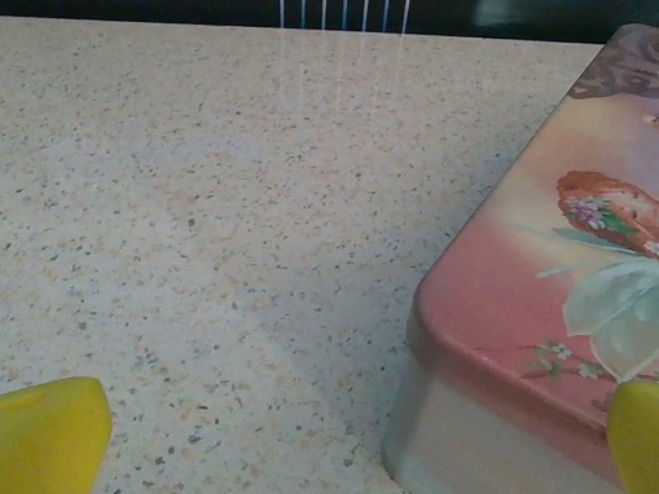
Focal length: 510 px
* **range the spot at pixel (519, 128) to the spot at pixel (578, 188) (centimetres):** 20.2
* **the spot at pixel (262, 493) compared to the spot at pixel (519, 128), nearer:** spot at pixel (262, 493)
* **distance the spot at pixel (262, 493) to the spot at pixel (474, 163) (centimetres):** 21.7
